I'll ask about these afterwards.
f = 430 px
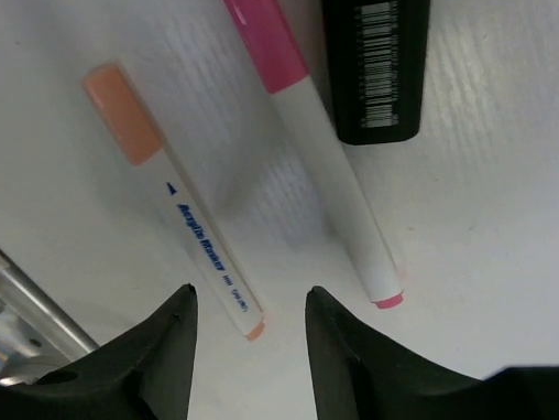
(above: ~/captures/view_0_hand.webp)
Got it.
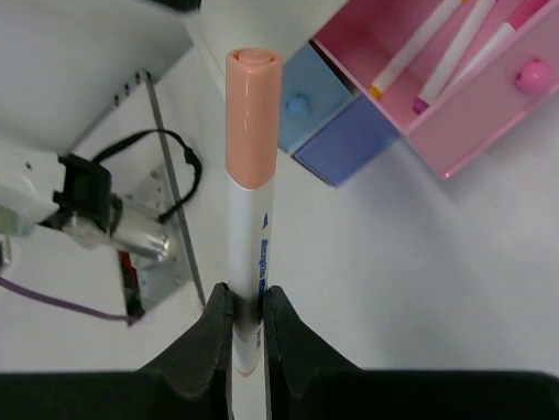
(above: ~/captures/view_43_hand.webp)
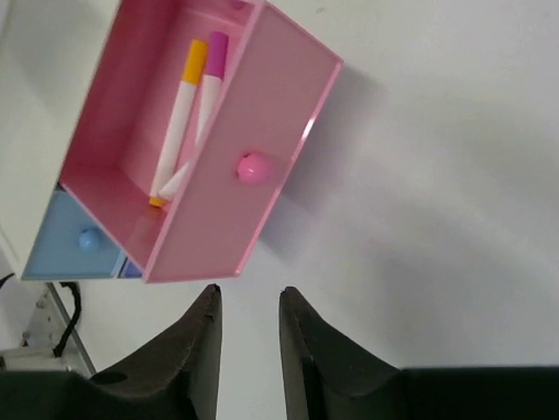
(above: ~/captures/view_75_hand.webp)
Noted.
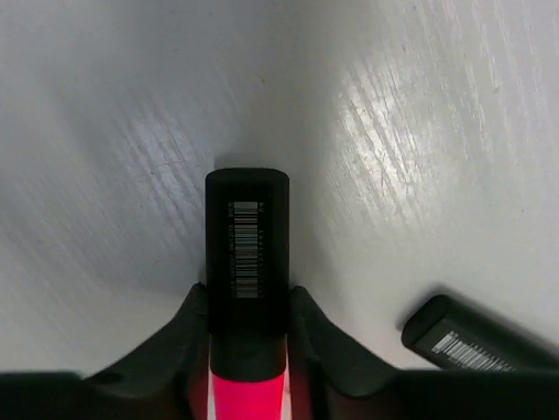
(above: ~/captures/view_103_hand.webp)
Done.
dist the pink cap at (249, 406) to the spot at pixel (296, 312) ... 4.6 cm
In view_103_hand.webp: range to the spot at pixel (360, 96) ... 11.7 cm
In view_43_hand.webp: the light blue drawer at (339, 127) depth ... 38.6 cm
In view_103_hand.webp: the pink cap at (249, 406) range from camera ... 13.9 cm
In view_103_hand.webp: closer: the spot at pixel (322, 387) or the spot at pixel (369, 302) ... the spot at pixel (322, 387)
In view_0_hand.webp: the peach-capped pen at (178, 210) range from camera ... 15.4 cm
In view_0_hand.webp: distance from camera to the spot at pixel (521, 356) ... 18.4 cm
